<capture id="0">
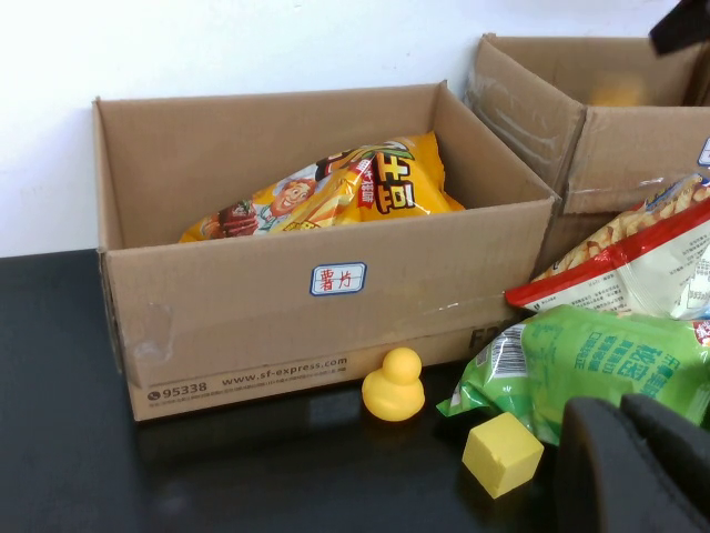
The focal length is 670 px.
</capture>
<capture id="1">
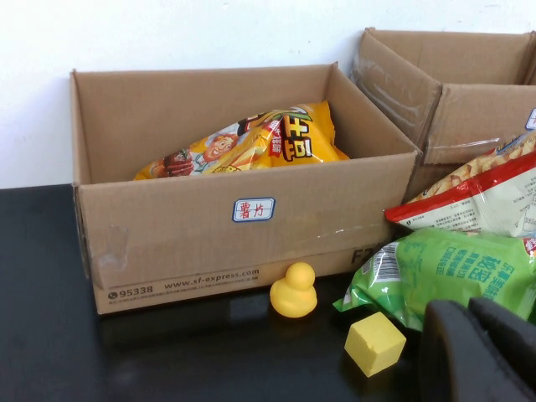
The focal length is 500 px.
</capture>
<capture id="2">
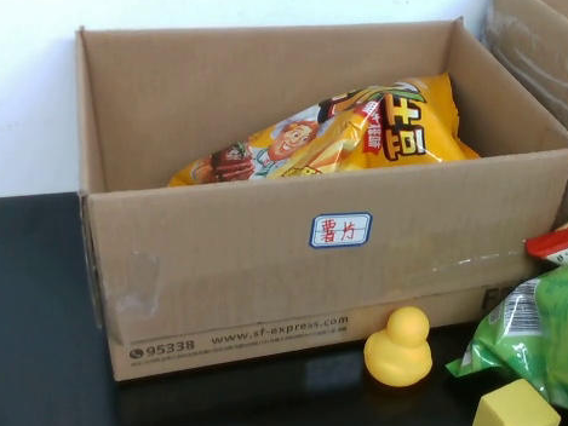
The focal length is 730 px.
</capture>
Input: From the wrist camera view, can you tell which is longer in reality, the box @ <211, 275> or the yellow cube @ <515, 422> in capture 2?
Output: The box.
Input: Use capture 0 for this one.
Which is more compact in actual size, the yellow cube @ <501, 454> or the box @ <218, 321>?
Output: The yellow cube.
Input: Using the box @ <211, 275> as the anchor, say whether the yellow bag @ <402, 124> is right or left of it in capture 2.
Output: Right.
